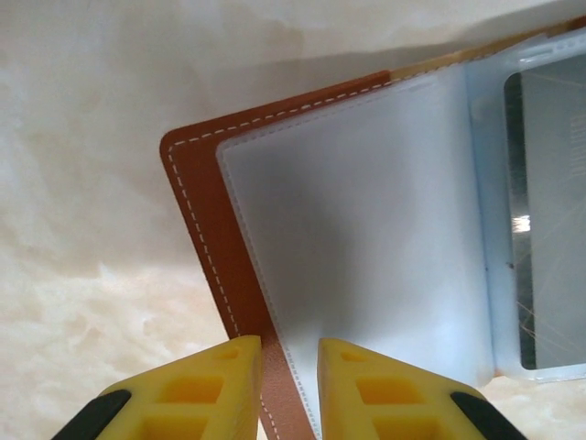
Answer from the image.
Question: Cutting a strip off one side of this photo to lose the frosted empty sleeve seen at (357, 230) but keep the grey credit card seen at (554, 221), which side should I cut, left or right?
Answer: left

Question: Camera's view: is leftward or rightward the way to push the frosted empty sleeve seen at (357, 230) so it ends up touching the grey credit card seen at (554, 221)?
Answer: rightward

